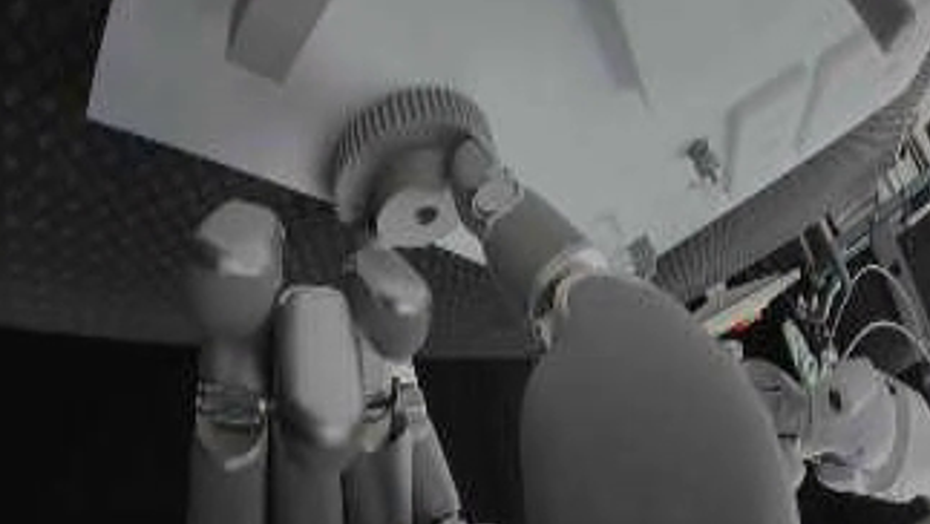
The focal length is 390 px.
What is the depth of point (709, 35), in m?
0.106
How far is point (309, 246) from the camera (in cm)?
16.2
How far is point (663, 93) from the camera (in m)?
0.126
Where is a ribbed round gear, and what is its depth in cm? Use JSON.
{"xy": [413, 119], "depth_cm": 11.1}
